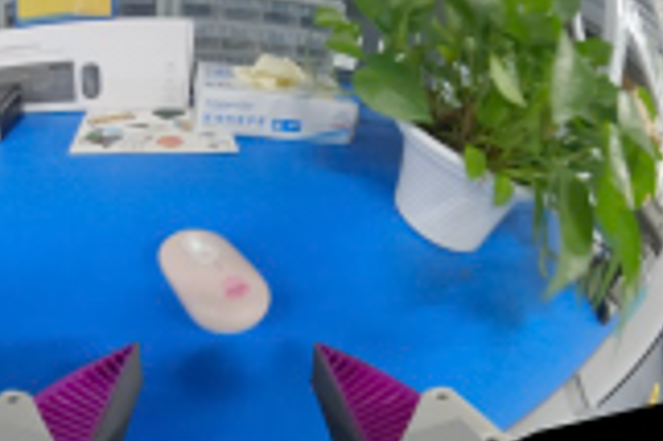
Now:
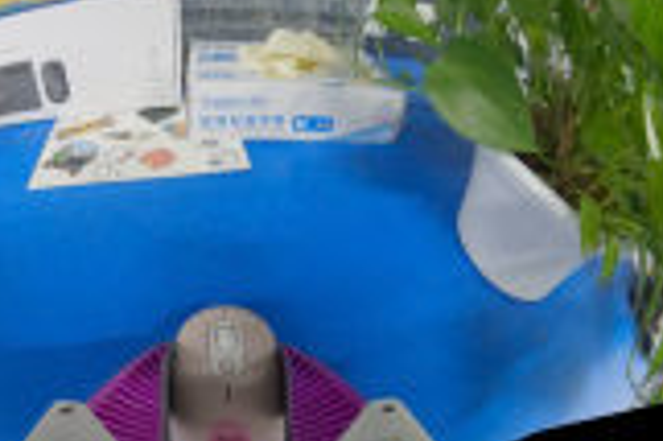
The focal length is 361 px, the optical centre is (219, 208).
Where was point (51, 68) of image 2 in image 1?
[88, 69]
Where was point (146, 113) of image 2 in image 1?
[159, 113]
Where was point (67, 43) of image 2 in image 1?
[104, 52]
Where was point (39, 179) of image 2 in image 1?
[76, 149]
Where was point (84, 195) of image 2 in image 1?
[111, 164]
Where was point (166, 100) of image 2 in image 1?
[176, 104]
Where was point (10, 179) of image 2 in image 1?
[52, 147]
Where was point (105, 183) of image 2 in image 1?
[129, 154]
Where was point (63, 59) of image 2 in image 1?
[100, 64]
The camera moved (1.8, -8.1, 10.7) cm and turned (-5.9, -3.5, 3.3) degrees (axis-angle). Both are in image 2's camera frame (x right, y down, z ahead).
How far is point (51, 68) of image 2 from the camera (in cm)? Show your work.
Match in image 1: (88, 69)
Lens distortion: too large to triangulate
Estimated depth ≈ 35.5 cm
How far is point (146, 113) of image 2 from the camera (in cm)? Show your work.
Match in image 1: (159, 113)
Lens distortion: small
Without the rotation = (159, 113) rotated by (5.9, 3.5, -3.3) degrees = (173, 76)
Disparity in y = 76 - 113 = -37 px
Pixels from centre = 76 - 208 = -132 px
Depth = (focal length × move down - pixels from centre × move ahead) / disparity = (361 × (-8.1) - (-132) × 10.7) / (-37) = (-2924.1 - (-1412.4)) / (-37) = -1511.7 / (-37) = 40.9 cm
